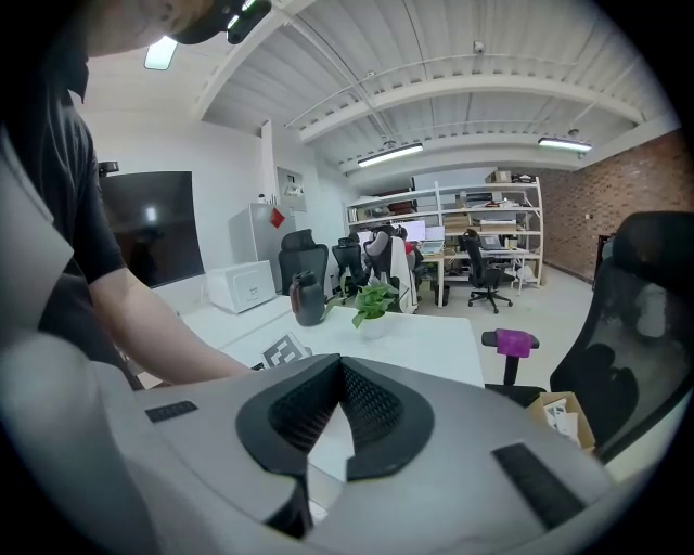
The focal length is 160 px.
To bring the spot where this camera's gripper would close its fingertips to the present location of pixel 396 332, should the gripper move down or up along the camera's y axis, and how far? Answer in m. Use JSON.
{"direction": "down", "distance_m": 0.149}

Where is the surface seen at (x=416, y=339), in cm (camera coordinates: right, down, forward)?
(24.5, 21.0, 48.4)

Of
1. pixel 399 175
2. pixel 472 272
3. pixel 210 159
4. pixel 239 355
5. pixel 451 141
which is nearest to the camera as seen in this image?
pixel 239 355

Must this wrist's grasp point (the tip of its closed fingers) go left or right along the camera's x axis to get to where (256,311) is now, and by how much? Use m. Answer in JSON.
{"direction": "left", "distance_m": 0.475}

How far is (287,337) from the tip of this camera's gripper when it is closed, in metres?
0.174

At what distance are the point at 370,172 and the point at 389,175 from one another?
0.479 m

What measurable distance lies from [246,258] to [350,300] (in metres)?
1.842

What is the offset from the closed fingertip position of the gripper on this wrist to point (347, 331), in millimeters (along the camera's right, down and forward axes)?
(30, 160, 497)

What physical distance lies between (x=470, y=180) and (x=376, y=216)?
2.597m

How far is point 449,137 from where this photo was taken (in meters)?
2.186

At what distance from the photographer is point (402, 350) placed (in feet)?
1.466

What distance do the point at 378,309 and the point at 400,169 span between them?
3.826 meters

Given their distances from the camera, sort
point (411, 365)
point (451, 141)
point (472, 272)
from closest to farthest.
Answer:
1. point (411, 365)
2. point (472, 272)
3. point (451, 141)

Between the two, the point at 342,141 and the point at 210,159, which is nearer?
the point at 210,159

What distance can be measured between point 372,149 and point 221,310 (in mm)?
3640

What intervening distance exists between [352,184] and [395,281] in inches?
124.25

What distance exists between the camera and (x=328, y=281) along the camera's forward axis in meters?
2.981

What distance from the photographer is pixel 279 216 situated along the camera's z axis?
152.0 cm

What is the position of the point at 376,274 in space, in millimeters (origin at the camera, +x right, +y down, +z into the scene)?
(420, -6, 1919)

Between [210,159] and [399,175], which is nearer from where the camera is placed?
[210,159]

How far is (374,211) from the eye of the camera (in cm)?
387.4

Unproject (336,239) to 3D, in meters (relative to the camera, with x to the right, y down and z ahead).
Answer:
(-0.095, -0.722, 3.207)

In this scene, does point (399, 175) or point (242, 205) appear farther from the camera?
point (399, 175)

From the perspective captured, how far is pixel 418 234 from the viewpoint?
8.411 ft

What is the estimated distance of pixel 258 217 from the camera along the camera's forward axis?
1335 mm

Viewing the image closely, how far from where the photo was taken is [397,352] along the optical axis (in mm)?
443

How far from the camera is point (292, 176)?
6.748 feet
